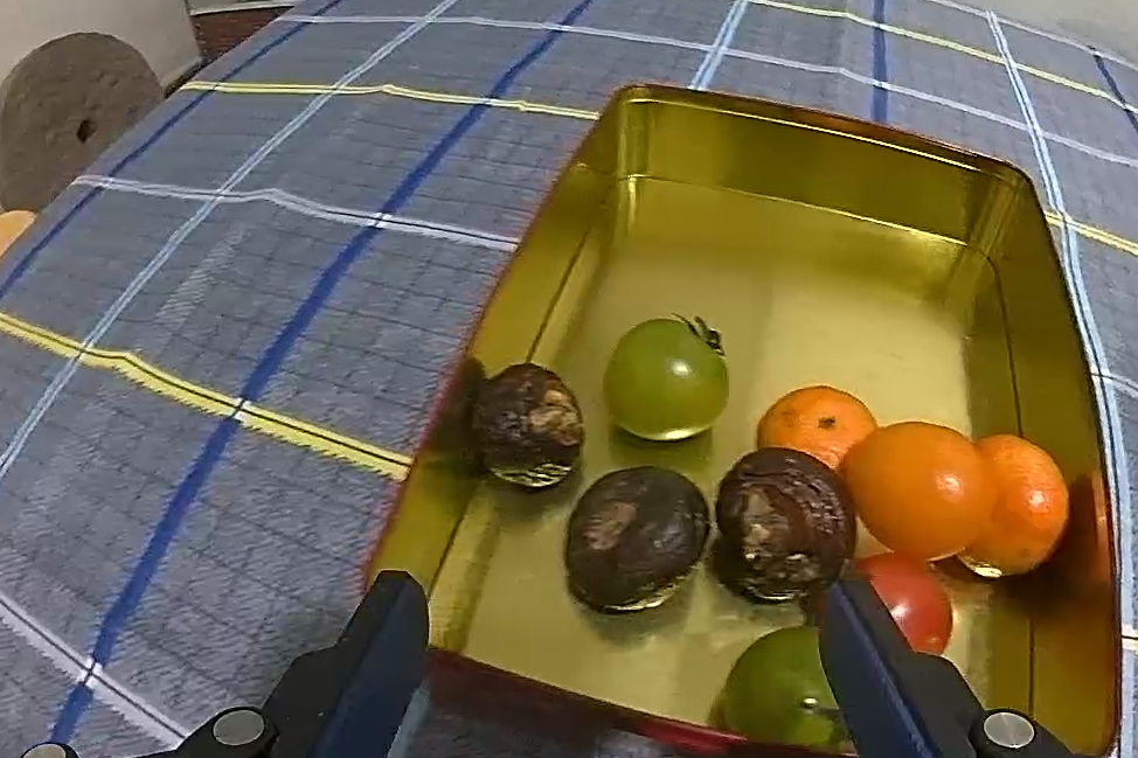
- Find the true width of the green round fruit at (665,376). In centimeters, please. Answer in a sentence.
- To grasp the green round fruit at (665,376), the gripper must open about 3.6 cm.
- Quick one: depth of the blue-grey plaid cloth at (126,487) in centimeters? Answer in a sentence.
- The distance between the camera and the blue-grey plaid cloth at (126,487) comes out to 21.0 cm.
